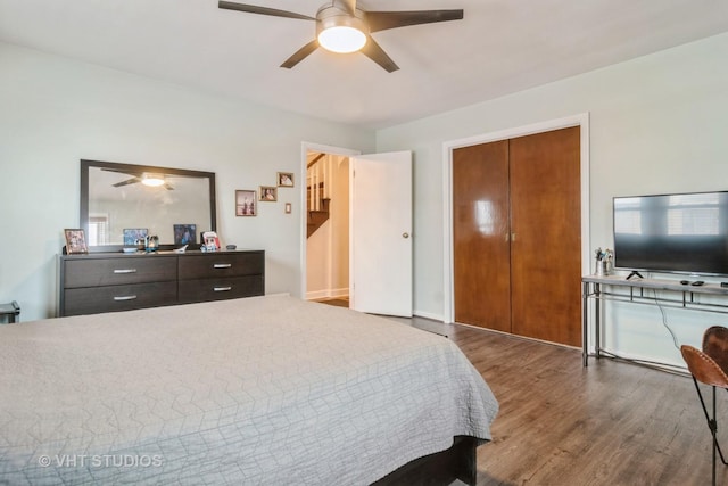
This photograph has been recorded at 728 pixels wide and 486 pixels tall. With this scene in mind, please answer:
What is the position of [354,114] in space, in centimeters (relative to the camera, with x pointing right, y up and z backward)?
(-12, 154, -447)

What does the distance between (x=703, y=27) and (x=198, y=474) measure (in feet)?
12.6

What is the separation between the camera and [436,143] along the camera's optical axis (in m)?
4.57

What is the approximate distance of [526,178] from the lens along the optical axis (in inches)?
150

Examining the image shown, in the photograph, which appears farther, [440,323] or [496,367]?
[440,323]

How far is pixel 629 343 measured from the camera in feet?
10.3

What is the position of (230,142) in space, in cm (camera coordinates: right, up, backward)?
(-139, 104, -389)

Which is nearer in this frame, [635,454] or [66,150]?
[635,454]

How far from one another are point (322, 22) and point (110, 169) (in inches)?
91.0

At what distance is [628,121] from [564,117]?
51 centimetres

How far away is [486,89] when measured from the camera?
12.1ft

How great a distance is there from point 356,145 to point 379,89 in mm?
1432

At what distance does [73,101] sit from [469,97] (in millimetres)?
3600

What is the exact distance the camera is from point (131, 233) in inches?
128

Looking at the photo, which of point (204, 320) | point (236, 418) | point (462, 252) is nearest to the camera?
point (236, 418)

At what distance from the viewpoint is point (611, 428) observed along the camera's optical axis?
2.04 metres

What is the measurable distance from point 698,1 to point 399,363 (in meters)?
2.90

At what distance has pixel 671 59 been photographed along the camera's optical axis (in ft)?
9.52

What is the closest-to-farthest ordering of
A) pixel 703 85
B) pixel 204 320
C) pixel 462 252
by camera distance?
pixel 204 320 < pixel 703 85 < pixel 462 252

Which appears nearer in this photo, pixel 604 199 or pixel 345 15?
pixel 345 15

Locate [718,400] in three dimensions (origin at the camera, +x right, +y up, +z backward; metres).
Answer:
(2.27, -1.00, -2.39)

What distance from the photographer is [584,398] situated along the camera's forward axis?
94.6 inches

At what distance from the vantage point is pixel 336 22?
2.02 meters
